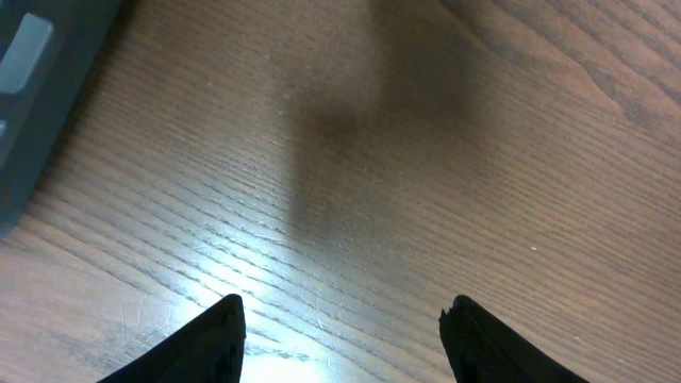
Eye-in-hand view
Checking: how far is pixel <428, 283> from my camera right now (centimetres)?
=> 18.2 centimetres
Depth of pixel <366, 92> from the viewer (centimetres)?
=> 17.1 centimetres
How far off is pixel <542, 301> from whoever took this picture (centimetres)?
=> 18.8 centimetres
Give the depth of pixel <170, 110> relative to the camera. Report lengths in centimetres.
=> 16.4 centimetres
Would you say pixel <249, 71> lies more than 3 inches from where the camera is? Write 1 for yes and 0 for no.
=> 1
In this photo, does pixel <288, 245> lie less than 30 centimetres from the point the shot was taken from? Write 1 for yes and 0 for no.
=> 1
